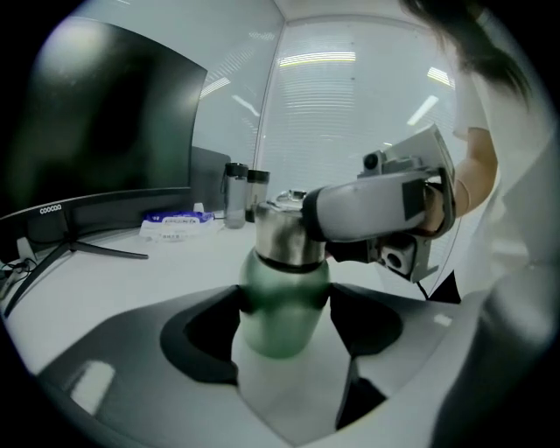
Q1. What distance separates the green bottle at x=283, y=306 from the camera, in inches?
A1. 3.2 in

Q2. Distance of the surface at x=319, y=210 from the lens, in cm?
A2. 5.0 cm

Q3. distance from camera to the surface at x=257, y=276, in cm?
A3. 8.5 cm

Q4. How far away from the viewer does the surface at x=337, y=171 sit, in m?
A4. 0.573 m

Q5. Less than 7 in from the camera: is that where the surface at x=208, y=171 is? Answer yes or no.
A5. no

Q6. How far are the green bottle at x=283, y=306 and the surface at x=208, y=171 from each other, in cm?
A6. 50.8 cm

